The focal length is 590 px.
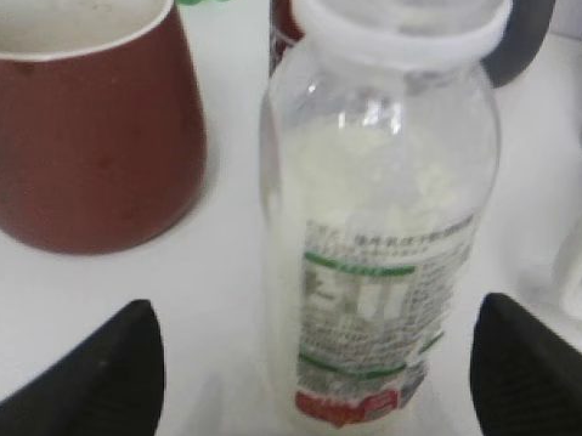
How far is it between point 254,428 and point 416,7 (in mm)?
132

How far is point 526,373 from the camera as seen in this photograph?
0.308 ft

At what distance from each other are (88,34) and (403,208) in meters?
0.18

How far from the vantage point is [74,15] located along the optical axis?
0.786 ft

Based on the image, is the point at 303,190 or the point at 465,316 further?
the point at 465,316

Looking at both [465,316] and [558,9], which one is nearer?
[465,316]

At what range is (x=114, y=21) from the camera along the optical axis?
23.8 cm

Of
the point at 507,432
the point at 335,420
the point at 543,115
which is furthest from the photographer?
the point at 543,115

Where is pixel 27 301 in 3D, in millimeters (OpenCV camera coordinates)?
(-91, 29, 214)

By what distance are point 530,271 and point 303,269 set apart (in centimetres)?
13.2

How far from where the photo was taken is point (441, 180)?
117 mm

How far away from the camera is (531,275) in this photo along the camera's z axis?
0.23 meters

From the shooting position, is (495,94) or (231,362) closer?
(231,362)

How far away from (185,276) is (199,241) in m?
0.02

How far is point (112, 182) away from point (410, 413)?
12.4cm

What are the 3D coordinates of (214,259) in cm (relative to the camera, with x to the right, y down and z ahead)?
(-2.9, 1.6, 22.8)

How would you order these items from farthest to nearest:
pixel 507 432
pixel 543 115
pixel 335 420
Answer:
pixel 543 115 > pixel 335 420 > pixel 507 432

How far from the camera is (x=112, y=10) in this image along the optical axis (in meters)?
0.24

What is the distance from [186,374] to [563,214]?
16.9 cm

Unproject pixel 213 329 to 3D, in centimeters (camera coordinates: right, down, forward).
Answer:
(-2.7, 3.8, 20.7)

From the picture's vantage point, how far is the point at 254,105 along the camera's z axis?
0.30 meters

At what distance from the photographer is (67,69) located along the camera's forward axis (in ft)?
0.59

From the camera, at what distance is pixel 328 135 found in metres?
0.12
